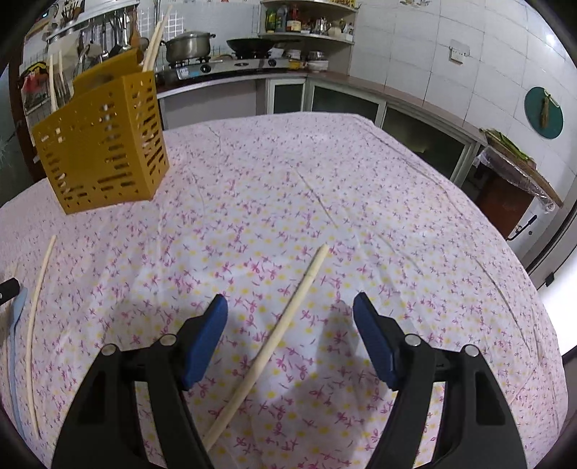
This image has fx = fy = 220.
Quick one: the pale chopstick at column 277, row 335 nearer the lens than pixel column 276, row 217?
Answer:
Yes.
How far is pixel column 428, row 169 from me, looking through this camera, in mm? Leave out the unit.
Answer:
262
how far away is pixel column 263, row 366 from the camera in this shot
In mm, please. Leave out the unit.
Answer:
103
How far does pixel column 233, row 158 lie from the point of view of this shot, in mm? Leave out the unit.
Answer:
249
Distance from the pale chopstick at column 277, row 335 to pixel column 204, row 84, in mm? Leave out the unit.
Answer:
1049
Estimate depth: pixel column 173, row 192. In mm, please. Leave out the unit.
Answer:
201
Tell me how far it is between pixel column 233, row 158 and pixel column 428, row 169. In mm, please. Leave out the unit.
Answer:
266
